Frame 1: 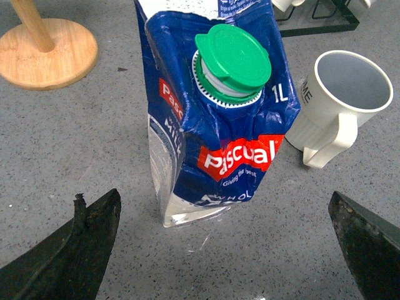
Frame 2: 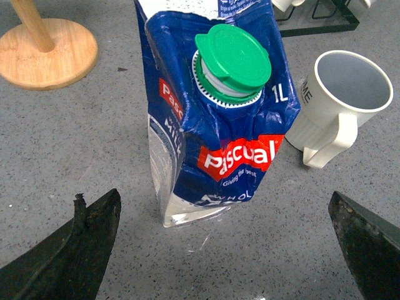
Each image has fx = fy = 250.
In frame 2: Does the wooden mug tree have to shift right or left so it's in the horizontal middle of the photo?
Right
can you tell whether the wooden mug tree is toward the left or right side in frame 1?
Left
